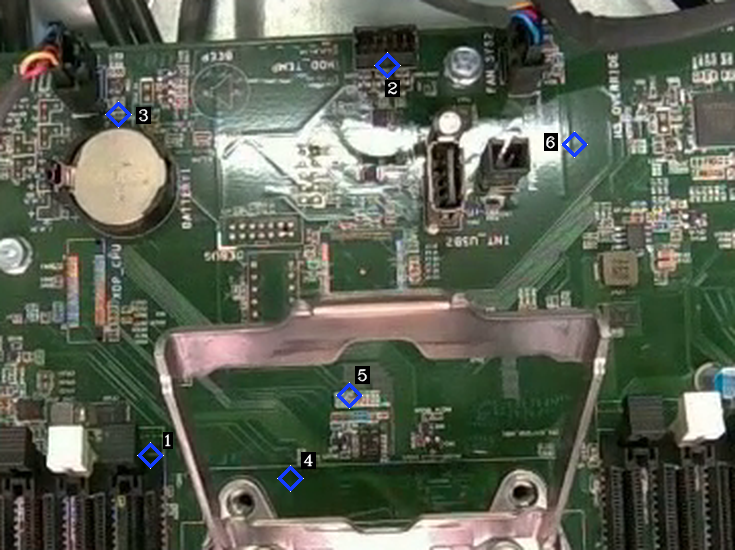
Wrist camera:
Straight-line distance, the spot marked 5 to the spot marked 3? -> approximately 7.6 centimetres
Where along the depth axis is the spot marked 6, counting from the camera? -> approximately 16.9 centimetres
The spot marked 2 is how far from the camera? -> approximately 17.1 centimetres
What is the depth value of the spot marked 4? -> approximately 15.7 centimetres
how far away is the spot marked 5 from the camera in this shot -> approximately 16.0 centimetres
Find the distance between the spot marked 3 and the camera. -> approximately 17.1 centimetres
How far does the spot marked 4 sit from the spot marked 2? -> approximately 8.7 centimetres
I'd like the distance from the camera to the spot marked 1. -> approximately 15.7 centimetres
